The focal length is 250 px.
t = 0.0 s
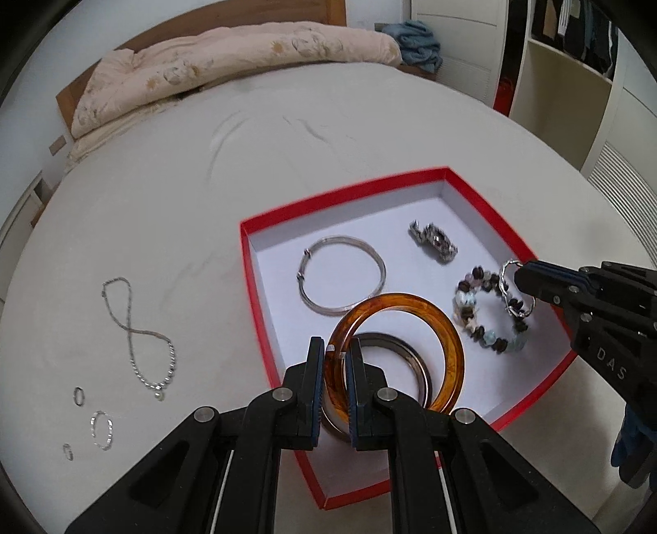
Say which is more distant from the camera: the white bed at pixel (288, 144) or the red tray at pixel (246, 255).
The white bed
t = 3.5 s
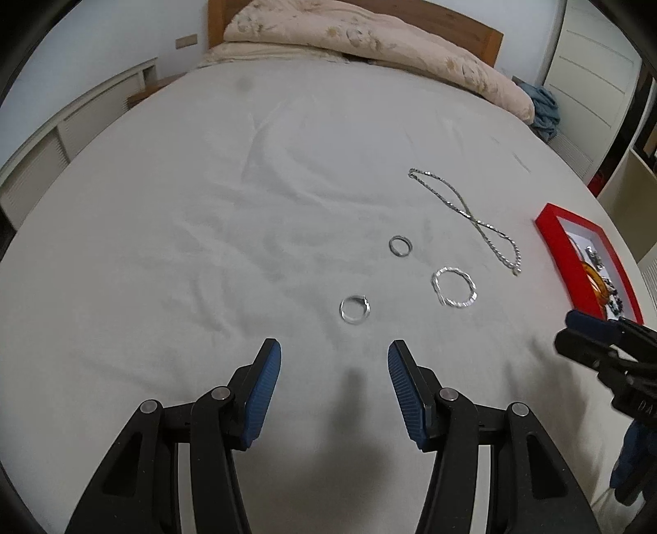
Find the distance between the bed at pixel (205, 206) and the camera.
Approximately 21.4cm
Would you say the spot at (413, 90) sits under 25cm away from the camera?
Nope
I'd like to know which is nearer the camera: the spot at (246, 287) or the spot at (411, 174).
The spot at (246, 287)
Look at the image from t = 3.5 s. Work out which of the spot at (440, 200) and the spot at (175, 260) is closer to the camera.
The spot at (175, 260)
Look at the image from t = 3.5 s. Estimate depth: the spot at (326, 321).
Approximately 16.4cm
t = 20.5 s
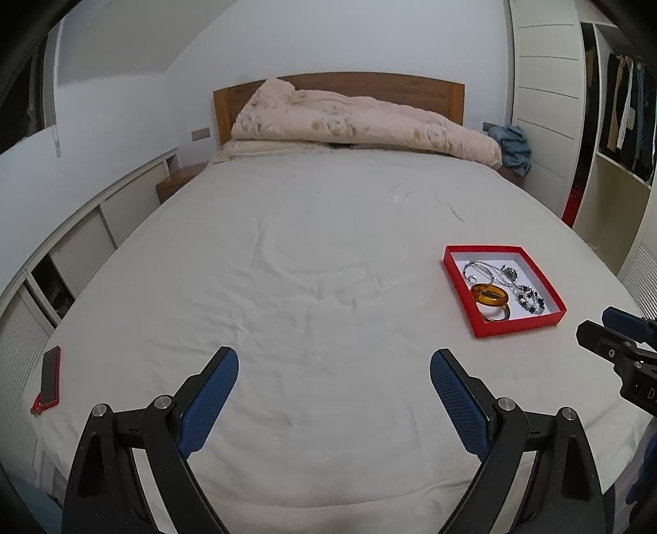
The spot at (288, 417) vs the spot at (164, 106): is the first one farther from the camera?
Nope
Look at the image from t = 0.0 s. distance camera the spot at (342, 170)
Approximately 27.5cm
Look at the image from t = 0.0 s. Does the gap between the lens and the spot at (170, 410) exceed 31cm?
Nope
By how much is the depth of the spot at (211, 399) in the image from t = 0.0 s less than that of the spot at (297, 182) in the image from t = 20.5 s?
73.5cm
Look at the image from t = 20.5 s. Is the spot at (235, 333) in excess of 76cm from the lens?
Nope
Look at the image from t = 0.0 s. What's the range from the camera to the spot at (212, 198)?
Approximately 26.5cm
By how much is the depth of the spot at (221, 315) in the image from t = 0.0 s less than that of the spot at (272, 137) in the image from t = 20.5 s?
107.7cm
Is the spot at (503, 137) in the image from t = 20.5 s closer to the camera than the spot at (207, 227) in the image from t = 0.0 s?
Nope
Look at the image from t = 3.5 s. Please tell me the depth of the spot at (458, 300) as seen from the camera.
Approximately 18.4cm
